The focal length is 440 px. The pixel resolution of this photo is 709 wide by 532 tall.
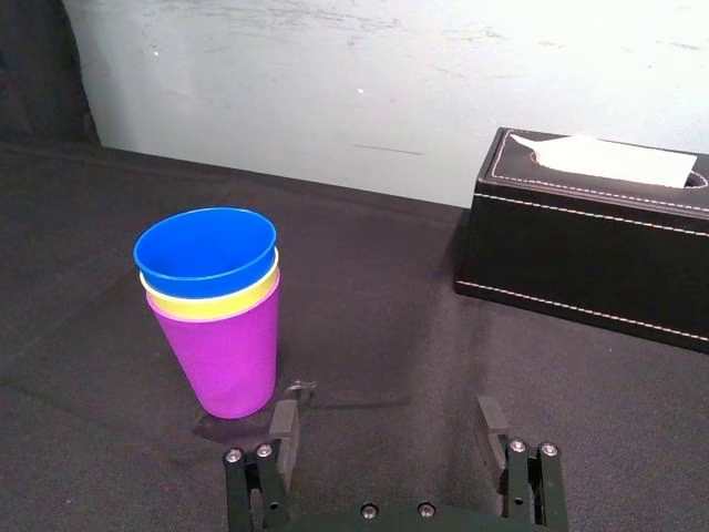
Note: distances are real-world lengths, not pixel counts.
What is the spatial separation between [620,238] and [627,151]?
7.3cm

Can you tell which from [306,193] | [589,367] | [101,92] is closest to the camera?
[589,367]

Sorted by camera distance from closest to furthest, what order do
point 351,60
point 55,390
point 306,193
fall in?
point 55,390
point 306,193
point 351,60

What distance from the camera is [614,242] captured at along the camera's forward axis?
27.5 centimetres

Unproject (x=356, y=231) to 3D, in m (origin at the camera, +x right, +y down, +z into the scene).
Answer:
(-0.002, -0.040, 0.418)

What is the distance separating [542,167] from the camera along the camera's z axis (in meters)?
0.305

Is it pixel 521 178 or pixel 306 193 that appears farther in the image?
pixel 306 193

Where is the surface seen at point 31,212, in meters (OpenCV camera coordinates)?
(-0.331, -0.062, 0.437)

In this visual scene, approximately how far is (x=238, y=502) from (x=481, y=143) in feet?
2.103

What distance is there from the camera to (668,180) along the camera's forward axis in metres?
0.286

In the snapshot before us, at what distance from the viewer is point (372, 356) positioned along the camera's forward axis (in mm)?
287

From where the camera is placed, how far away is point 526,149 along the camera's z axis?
1.085 ft

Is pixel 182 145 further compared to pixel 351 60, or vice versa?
pixel 182 145

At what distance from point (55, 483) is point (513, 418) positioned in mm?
242

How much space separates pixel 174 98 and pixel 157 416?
752 mm

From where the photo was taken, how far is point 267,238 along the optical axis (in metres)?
0.207

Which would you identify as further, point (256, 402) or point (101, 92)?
point (101, 92)

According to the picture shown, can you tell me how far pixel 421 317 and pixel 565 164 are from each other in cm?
15.0

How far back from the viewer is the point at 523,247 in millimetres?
302

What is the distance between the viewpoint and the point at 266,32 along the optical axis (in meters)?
0.696

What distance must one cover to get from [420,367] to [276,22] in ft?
2.069

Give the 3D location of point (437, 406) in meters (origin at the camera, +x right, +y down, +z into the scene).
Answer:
(0.046, 0.078, 0.255)

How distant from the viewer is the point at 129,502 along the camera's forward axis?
0.206m
